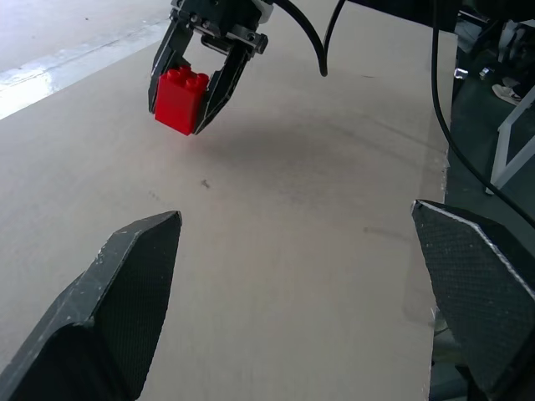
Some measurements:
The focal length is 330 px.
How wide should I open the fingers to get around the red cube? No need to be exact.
4 centimetres
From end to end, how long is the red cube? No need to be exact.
5 centimetres
